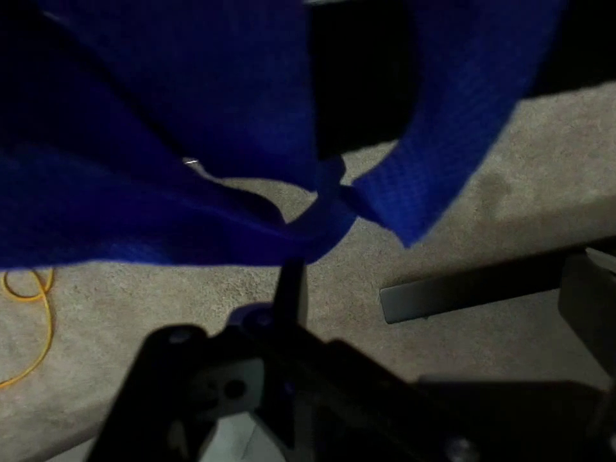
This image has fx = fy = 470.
Prompt: From the camera's viewpoint, is pixel (611,436) closer in than pixel (577,340)?
Response: Yes.

Prompt: Tell me the distance between the camera and pixel (557,181). Measure in centimetres.
Response: 97.0 centimetres.

Prompt: Depth to pixel (119,345), please. Measure in centimetres.
Response: 112.2 centimetres.

Prompt: What is the distance between the camera and pixel (395,380)? Measure in centimetres.
Response: 8.6 centimetres.

Prompt: From where this photo was taken, how far away is pixel (177,279)? Measure in centimetres.
Response: 109.8 centimetres.

Prompt: Pixel (72,398) — depth? Measure in centimetres.
Response: 114.1 centimetres.

